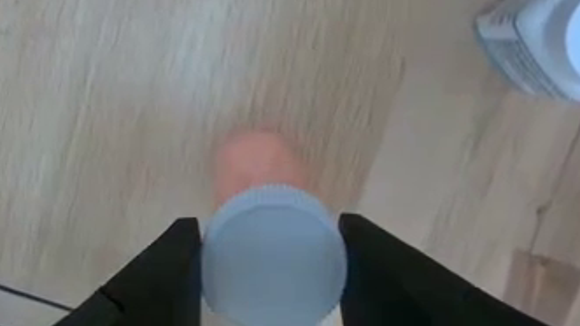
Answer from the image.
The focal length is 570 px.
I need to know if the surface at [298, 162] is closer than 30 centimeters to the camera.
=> yes
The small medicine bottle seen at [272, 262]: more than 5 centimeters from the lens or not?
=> yes
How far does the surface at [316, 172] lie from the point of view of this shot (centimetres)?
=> approximately 16.3 centimeters
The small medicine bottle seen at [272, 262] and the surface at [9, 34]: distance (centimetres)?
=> approximately 10.7 centimeters
